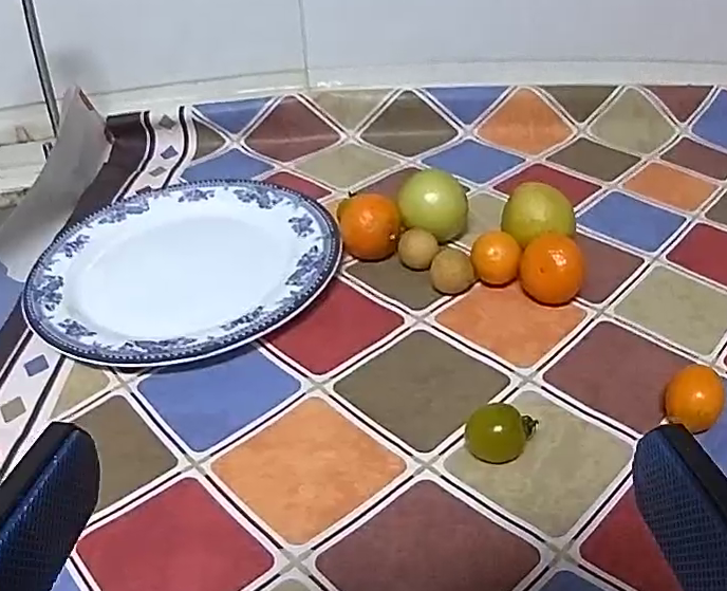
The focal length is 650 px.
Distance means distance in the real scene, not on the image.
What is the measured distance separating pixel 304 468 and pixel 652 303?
23.6cm

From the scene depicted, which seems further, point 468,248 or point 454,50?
point 454,50

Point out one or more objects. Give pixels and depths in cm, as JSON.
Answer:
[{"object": "plate", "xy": [184, 272], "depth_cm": 43.5}]

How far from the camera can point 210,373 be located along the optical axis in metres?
0.355

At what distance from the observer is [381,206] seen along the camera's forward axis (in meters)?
0.422

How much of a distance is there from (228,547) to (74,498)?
185 millimetres

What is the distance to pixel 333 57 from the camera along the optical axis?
1.936ft

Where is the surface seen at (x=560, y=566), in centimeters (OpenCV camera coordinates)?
(8.1, 11.4, 24.6)

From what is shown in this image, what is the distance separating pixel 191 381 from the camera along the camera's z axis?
0.351 m

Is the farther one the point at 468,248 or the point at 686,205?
the point at 686,205

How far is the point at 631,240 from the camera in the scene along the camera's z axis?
0.440 metres

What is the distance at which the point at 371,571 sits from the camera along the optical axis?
25.3 cm

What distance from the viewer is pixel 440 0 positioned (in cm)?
55.9

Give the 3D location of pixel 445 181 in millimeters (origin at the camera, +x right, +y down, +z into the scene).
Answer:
(55, -77, 431)

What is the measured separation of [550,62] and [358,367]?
406mm

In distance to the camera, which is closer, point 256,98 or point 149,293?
point 149,293

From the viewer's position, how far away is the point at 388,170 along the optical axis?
54.5 cm

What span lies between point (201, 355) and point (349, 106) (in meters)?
0.328
